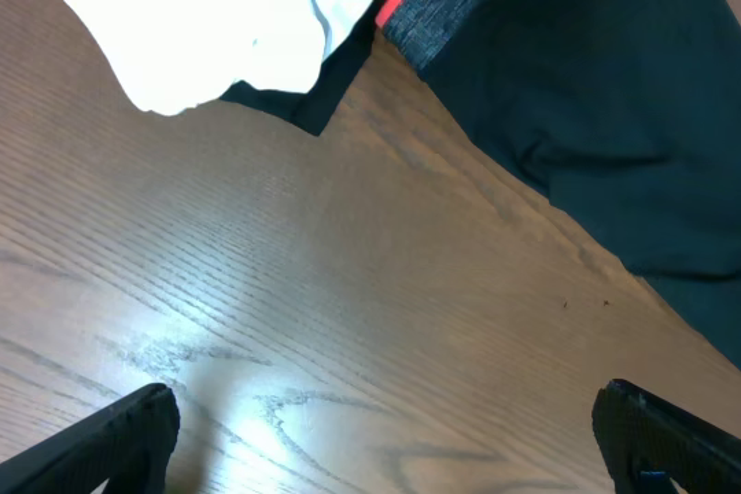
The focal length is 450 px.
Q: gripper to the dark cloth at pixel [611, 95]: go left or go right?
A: right
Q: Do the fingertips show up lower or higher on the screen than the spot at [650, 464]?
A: higher
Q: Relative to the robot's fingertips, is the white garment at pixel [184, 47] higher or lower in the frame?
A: higher
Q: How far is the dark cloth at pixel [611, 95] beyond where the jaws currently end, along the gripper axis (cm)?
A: 28.7 cm
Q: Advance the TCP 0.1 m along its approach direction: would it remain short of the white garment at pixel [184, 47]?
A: yep
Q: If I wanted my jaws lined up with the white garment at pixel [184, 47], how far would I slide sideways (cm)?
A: left by 11.5 cm
